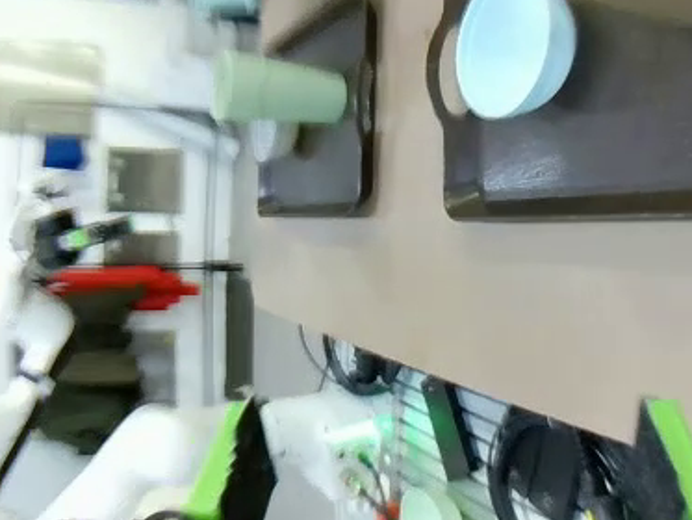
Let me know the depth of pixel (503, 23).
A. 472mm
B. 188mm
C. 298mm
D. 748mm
A
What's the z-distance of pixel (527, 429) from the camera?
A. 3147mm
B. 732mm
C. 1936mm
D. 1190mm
B
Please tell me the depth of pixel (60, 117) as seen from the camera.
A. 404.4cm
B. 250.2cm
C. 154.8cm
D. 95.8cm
A
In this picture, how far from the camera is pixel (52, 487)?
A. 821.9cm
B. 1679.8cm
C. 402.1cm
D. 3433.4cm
C
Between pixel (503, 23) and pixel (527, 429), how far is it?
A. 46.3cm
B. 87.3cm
A
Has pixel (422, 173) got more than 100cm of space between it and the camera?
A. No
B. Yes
A
